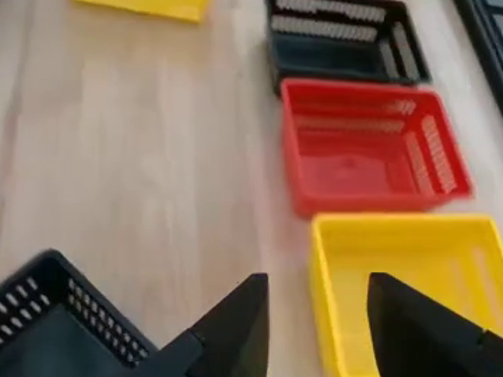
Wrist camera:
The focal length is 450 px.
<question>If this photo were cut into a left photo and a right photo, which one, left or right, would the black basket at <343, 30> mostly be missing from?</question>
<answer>left</answer>
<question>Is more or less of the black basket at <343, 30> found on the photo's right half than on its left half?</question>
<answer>more</answer>
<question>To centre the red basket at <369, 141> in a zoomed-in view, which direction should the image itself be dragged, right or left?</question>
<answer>left</answer>
